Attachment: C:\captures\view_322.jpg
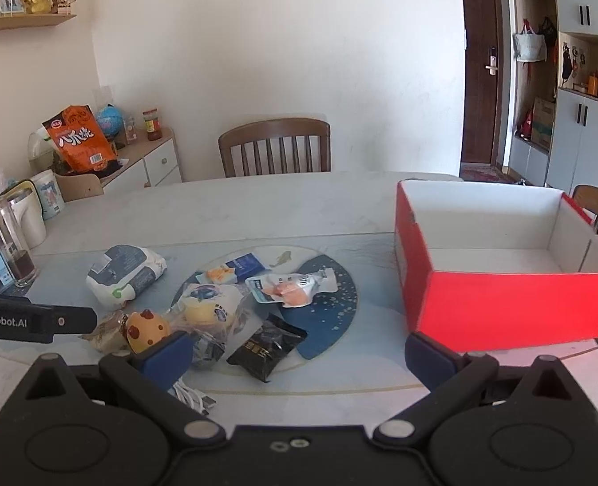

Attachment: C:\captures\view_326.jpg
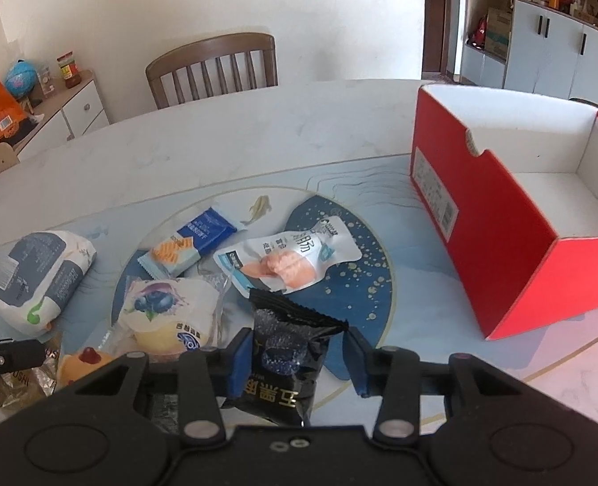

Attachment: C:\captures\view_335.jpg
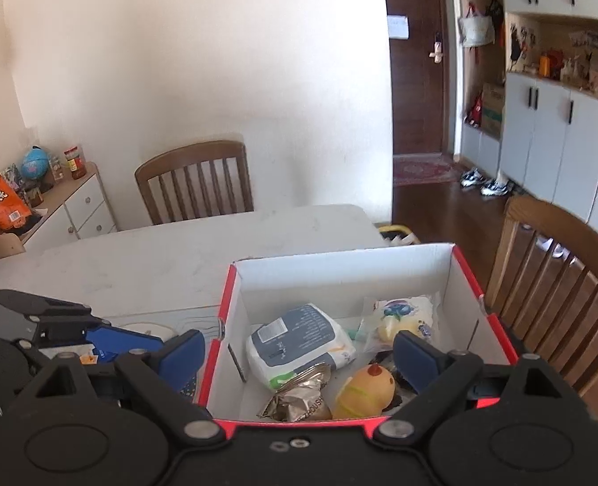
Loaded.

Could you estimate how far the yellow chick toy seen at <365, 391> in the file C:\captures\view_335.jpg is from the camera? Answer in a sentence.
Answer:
The z-distance from the camera to the yellow chick toy seen at <365, 391> in the file C:\captures\view_335.jpg is 10.7 inches.
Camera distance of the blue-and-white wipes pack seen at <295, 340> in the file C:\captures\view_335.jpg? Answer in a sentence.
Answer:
Measured from the camera, the blue-and-white wipes pack seen at <295, 340> in the file C:\captures\view_335.jpg is 14.4 inches away.
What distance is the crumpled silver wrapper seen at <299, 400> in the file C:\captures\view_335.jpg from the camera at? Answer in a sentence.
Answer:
From the lens, the crumpled silver wrapper seen at <299, 400> in the file C:\captures\view_335.jpg is about 11.6 inches away.
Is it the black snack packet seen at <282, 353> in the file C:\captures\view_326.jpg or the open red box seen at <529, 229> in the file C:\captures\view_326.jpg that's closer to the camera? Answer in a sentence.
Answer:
Between the black snack packet seen at <282, 353> in the file C:\captures\view_326.jpg and the open red box seen at <529, 229> in the file C:\captures\view_326.jpg, the one more in the foreground is the black snack packet.
